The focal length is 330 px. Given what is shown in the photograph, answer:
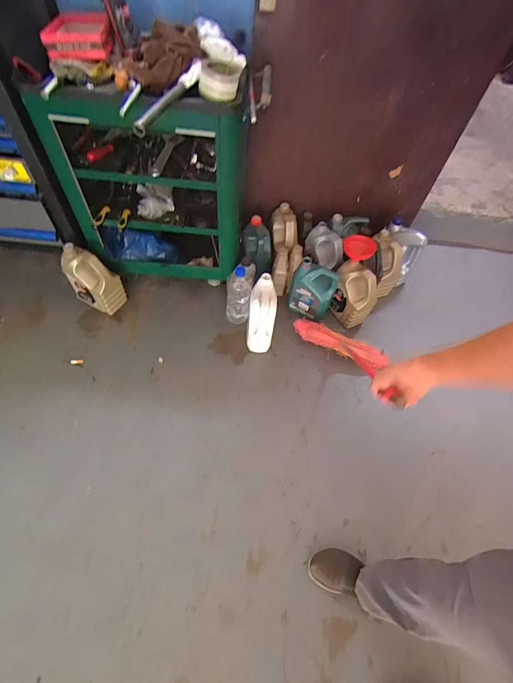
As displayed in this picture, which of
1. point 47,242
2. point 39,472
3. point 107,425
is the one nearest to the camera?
point 39,472

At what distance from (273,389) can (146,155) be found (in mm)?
1014

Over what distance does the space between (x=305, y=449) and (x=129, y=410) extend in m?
0.670

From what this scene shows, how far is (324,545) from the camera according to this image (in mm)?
1048

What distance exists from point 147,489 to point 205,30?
4.730 feet

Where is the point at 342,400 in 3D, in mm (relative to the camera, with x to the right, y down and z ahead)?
(345, 240, 1327)

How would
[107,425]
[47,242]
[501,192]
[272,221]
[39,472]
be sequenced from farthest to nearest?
[501,192], [272,221], [47,242], [107,425], [39,472]

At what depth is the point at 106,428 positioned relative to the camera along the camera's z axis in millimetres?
1178

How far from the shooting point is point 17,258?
1.672m

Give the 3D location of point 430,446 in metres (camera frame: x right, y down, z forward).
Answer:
(0.664, 0.402, 1.257)

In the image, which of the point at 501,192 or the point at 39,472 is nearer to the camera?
the point at 39,472

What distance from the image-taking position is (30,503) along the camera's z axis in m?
1.000

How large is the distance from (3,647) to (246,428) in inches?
33.45

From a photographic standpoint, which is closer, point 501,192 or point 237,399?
point 237,399

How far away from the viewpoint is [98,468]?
1.105 m

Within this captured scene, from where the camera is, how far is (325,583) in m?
0.971

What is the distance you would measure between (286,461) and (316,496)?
0.495ft

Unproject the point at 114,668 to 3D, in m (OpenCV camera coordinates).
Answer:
(-0.369, 0.852, 0.856)

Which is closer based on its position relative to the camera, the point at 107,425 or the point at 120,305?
the point at 107,425

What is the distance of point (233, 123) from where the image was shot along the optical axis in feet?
3.276

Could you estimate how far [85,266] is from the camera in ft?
4.248

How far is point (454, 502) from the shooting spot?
1.167 m

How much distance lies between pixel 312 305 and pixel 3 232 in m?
1.299
